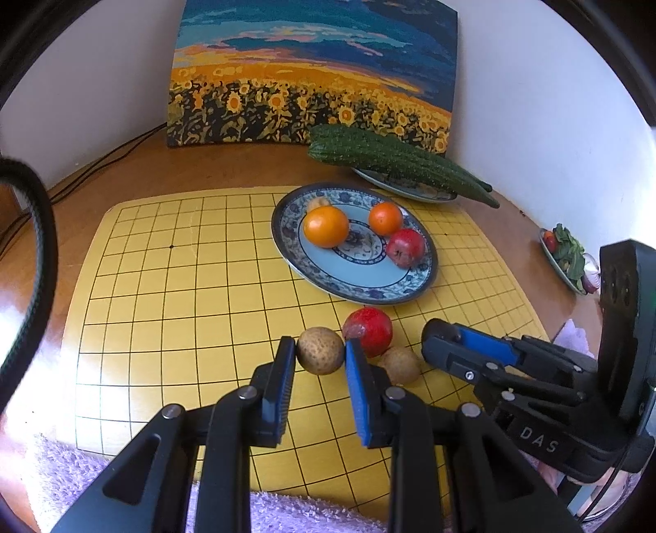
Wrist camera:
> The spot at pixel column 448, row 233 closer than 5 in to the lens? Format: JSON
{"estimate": false}
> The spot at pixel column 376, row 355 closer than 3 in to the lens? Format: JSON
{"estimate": false}
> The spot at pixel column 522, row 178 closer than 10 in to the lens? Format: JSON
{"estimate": false}
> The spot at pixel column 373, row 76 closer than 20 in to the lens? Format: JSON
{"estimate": true}
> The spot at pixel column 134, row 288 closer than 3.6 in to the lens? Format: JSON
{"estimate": false}
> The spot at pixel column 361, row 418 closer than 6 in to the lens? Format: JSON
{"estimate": true}
